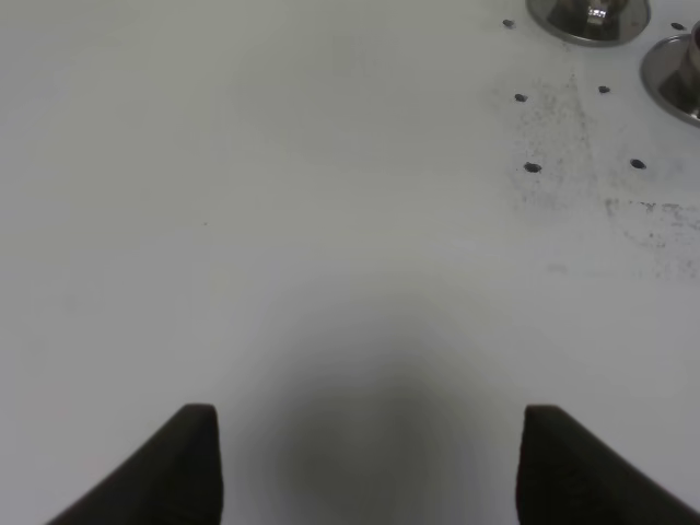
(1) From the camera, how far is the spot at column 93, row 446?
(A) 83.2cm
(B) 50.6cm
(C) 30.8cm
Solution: C
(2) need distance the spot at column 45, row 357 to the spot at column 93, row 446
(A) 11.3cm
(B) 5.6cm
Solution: B
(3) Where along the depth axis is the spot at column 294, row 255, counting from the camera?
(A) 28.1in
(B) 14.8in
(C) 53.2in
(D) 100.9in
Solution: B
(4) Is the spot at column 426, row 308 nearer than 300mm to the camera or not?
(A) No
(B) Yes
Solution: A
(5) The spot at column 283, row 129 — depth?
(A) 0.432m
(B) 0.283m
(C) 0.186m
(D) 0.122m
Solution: A
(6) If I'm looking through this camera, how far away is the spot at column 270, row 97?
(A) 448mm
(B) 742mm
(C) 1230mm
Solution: A
